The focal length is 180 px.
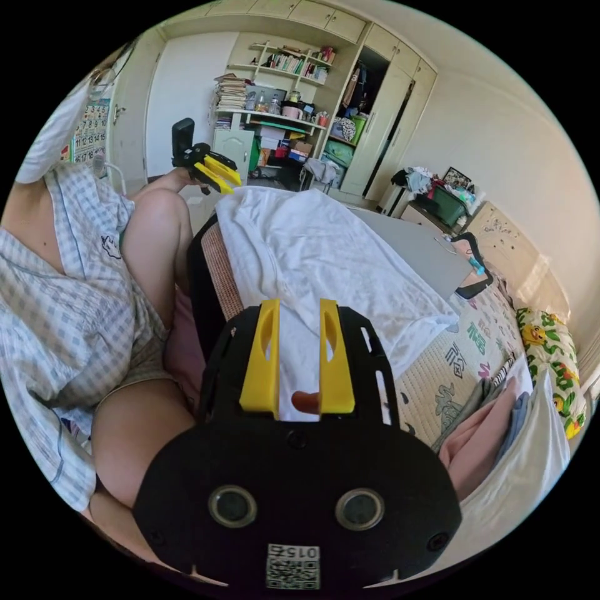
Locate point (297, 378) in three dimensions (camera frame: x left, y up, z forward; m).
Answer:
(0.001, -0.089, 0.200)

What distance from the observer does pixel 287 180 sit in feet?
7.186

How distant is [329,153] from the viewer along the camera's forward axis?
6.398 feet

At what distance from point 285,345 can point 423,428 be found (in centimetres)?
26.5

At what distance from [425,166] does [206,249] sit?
3285 millimetres

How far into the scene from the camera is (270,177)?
2415mm

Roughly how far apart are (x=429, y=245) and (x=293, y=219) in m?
0.806

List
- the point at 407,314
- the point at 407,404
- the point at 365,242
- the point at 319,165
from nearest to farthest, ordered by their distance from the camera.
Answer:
the point at 407,404
the point at 407,314
the point at 365,242
the point at 319,165

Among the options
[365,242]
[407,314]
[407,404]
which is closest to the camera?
[407,404]

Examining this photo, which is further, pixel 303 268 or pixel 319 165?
pixel 319 165

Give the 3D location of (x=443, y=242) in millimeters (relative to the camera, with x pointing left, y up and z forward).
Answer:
(-1085, 453, 1010)

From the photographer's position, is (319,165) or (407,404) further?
(319,165)

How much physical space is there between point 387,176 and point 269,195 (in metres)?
3.009

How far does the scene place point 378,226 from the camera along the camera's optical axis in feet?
2.054

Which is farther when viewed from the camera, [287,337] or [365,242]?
[365,242]

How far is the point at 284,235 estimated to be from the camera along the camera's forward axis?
356mm

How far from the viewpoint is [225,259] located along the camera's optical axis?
1.056 ft

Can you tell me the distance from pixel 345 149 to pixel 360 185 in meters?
0.664

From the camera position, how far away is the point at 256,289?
0.260 metres

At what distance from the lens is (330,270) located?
0.328 m

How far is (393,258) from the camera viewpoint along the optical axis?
41.6cm

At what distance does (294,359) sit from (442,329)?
0.370 meters

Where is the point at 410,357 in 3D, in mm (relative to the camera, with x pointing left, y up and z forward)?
(-190, -92, 257)
